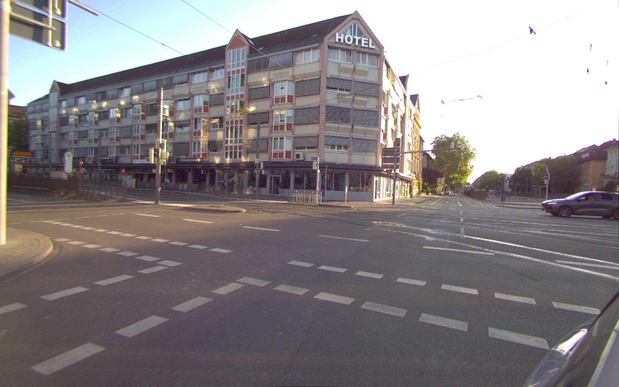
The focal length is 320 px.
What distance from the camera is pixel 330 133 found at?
3349cm

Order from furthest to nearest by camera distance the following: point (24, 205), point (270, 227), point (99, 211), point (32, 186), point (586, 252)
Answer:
point (32, 186) > point (24, 205) > point (99, 211) > point (270, 227) > point (586, 252)

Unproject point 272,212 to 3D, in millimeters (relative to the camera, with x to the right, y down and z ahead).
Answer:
(-1619, 1046, 15661)

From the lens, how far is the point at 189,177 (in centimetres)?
4406

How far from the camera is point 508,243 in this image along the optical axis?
28.1 feet

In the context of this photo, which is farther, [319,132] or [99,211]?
[319,132]

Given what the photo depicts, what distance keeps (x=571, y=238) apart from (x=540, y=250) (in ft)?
11.8

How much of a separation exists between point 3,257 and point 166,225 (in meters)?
4.85

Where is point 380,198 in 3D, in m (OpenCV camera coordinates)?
(9.00, 1.01, 38.44)

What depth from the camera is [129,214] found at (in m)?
13.2

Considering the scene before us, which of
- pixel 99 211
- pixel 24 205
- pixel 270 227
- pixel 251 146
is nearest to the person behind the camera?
pixel 270 227

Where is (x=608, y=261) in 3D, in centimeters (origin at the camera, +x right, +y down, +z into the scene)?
(630, 143, 665)

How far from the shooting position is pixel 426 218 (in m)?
14.9

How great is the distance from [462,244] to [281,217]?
711cm

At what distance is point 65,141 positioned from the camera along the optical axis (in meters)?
61.3

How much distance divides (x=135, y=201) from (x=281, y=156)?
18.8 meters

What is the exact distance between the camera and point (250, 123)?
128ft

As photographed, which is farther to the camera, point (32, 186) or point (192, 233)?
point (32, 186)

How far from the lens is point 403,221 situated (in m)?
13.0

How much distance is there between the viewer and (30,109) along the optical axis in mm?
67827

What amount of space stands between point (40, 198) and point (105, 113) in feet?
139

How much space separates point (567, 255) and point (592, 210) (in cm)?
1723

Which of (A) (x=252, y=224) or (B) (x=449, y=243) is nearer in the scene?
(B) (x=449, y=243)
